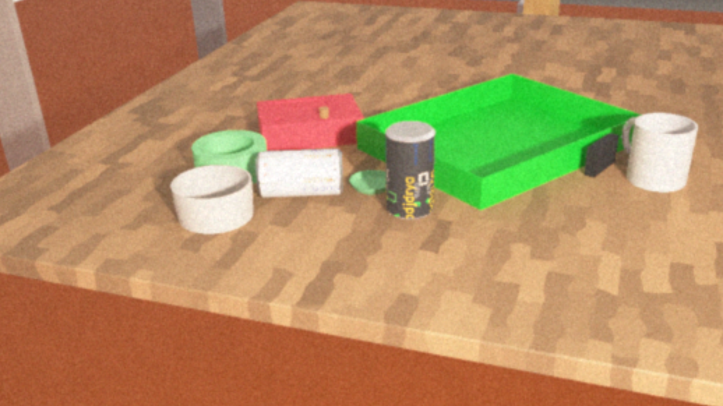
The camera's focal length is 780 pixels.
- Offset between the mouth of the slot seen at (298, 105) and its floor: 0.003 m
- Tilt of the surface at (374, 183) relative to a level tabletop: 4°
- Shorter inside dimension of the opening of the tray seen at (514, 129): 0.282 m
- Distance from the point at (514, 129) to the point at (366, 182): 0.322 m
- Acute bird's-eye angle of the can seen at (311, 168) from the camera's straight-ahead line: 89°
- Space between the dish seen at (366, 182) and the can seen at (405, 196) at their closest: 0.029 m
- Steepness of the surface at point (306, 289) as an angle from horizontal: 0°
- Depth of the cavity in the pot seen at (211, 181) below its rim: 0.051 m
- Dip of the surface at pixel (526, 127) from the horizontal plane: 0°
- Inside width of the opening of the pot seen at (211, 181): 0.105 m
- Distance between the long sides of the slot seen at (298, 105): 0.051 m
